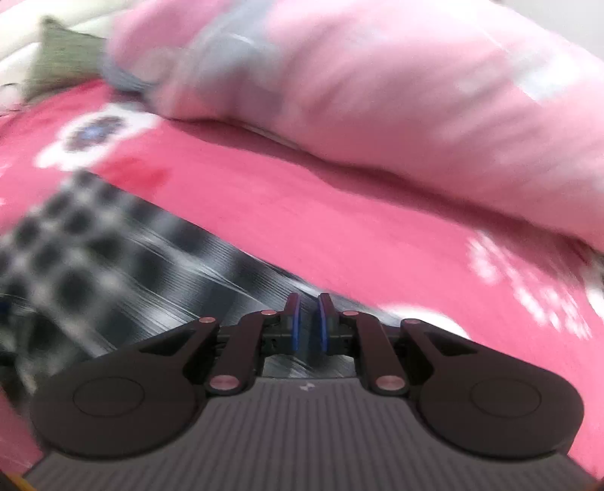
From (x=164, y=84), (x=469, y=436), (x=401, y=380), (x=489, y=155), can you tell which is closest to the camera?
(x=469, y=436)

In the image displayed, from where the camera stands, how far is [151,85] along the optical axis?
1.060ft

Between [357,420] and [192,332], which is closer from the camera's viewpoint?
[357,420]

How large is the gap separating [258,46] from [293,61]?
4.3 centimetres

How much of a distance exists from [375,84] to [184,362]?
20.9 centimetres

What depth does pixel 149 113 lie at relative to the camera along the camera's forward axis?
361mm

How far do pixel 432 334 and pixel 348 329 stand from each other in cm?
3.0

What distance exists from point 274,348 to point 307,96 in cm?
19.9

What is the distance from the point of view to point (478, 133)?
0.543 ft

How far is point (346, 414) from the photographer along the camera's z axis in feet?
0.154

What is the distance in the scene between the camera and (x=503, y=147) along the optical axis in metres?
0.162

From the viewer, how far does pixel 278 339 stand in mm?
91

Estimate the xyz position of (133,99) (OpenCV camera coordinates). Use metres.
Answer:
(-0.313, -0.261, 0.385)

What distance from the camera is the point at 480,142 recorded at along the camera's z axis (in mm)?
169

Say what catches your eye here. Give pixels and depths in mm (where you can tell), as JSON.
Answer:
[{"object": "quilt", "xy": [378, 94], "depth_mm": 186}, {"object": "green cushion", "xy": [64, 57]}, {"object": "plaid garment", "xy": [113, 272]}]

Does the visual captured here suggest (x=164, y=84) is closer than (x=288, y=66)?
No

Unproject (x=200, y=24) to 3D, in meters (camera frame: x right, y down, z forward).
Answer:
(-0.125, -0.255, 0.234)

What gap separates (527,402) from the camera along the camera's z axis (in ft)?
0.134
